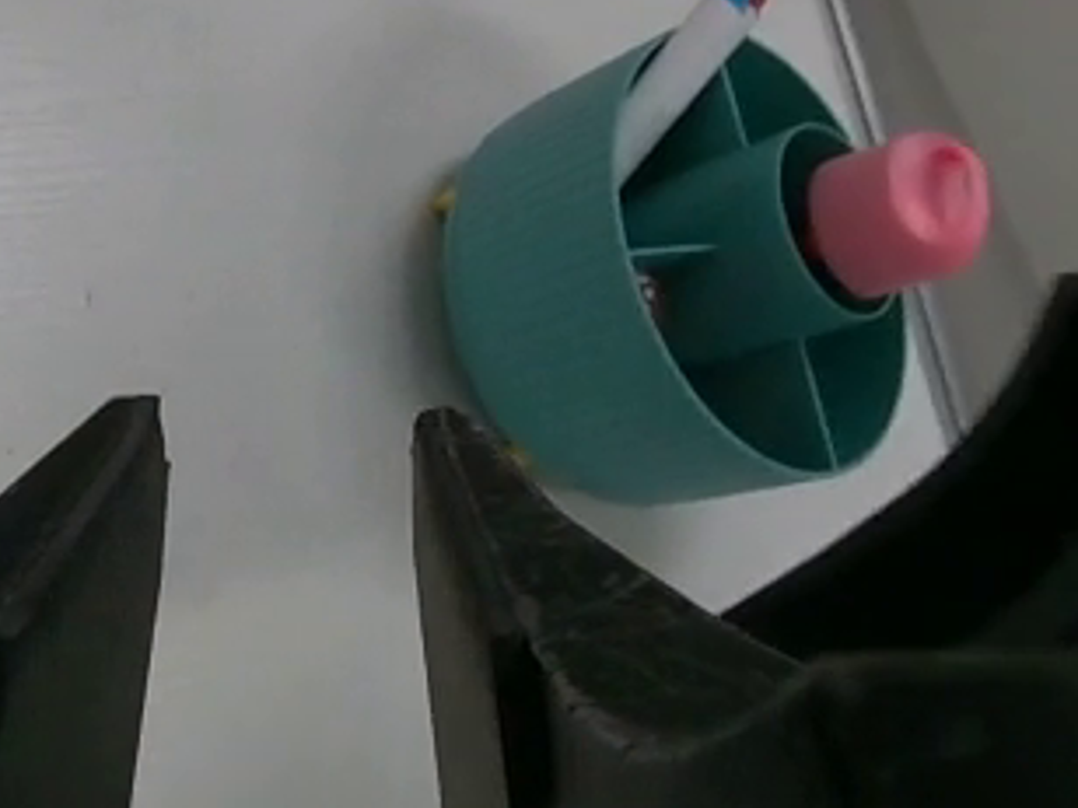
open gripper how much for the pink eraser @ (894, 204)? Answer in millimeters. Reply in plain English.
To fit around the pink eraser @ (894, 204), the fingers should spread 51 millimeters.
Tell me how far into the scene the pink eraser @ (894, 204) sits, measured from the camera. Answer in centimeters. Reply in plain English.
Looking through the camera, the pink eraser @ (894, 204) is about 37.6 centimeters away.
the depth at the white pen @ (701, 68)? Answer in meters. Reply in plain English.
The white pen @ (701, 68) lies at roughly 0.425 meters from the camera.
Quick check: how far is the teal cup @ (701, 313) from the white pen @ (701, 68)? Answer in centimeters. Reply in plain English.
The segment joining the teal cup @ (701, 313) and the white pen @ (701, 68) has a length of 7.6 centimeters.
